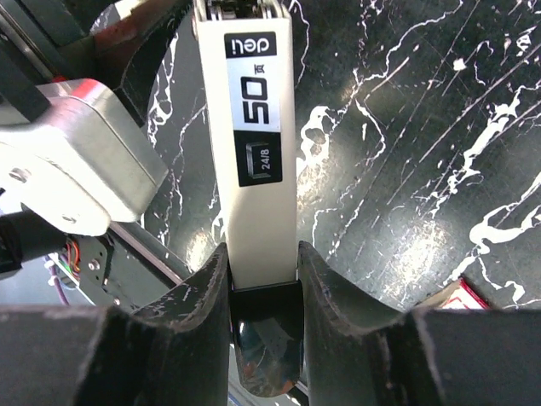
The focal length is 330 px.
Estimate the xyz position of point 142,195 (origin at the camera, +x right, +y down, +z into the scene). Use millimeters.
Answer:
(-42, -2, 109)

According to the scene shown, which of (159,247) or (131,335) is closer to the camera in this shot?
(131,335)

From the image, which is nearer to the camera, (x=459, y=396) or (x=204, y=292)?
(x=459, y=396)

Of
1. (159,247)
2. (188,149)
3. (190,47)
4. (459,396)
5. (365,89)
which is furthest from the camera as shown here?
(159,247)

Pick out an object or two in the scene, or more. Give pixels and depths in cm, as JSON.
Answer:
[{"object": "stapler", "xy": [260, 126], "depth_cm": 9.6}]

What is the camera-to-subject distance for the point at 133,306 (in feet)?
1.34

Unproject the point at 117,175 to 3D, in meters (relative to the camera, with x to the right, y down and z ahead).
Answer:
(-0.046, -0.008, 0.100)

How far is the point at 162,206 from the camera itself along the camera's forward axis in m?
0.35

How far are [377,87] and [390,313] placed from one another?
0.18 meters

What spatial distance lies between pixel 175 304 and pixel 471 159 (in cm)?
19.0

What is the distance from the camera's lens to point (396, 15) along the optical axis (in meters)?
0.20

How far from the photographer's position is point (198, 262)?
336mm

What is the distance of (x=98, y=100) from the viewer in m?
0.10

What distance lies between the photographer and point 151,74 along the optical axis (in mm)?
171

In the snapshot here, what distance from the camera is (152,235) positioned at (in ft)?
1.21

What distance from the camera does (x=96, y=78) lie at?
0.16 metres

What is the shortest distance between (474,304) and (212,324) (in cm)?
19.5

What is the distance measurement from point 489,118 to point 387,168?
63 mm
